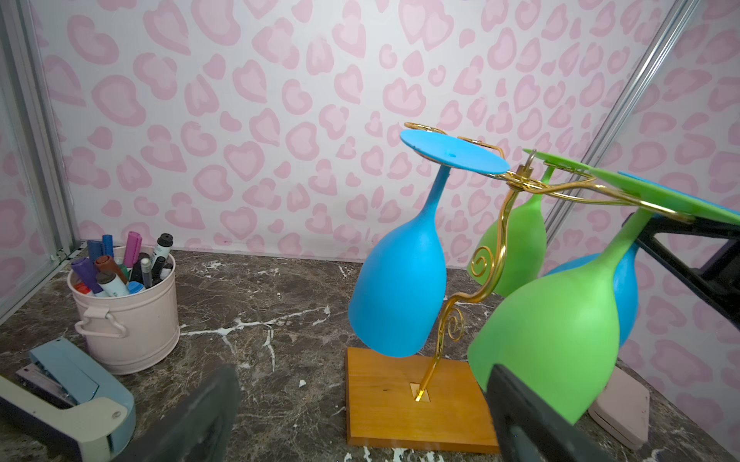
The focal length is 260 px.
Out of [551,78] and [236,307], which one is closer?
[236,307]

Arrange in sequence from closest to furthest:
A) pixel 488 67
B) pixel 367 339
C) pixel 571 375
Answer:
pixel 571 375 < pixel 367 339 < pixel 488 67

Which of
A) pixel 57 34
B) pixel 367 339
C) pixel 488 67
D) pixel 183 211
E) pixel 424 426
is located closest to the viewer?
pixel 367 339

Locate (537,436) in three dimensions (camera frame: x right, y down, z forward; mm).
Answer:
(47, 50, 68)

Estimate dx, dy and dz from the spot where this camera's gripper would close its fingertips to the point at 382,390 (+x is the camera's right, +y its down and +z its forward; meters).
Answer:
(0.033, 0.157, 0.268)

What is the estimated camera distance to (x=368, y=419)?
326 mm

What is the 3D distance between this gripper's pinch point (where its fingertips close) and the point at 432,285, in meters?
0.134

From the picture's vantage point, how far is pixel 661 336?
1.973 feet

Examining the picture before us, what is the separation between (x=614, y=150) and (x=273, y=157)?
89.7 centimetres

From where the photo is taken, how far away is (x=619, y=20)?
0.597 metres

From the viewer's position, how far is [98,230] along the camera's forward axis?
0.506 meters

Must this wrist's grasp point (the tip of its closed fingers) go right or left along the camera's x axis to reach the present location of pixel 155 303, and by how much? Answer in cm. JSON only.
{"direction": "left", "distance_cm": 23.6}

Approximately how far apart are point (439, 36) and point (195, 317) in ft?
2.149

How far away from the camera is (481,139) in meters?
0.643

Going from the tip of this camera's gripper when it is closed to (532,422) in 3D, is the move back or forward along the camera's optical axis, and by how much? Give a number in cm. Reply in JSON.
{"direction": "back", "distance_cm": 2.4}

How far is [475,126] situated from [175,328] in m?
0.695

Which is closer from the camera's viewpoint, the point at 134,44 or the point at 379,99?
the point at 134,44

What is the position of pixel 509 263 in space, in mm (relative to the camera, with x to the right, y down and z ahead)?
(191, 39, 329)

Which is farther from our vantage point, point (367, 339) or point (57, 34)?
point (57, 34)

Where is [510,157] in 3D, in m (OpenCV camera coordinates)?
(0.400, -0.184, 0.688)

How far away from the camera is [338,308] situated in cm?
50.4

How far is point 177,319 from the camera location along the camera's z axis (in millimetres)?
361

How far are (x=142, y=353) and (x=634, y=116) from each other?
1129 mm

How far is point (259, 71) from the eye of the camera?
46.1 cm

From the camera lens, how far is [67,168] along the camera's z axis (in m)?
0.448

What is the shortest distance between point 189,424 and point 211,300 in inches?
17.03

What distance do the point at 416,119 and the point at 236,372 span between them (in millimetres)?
555
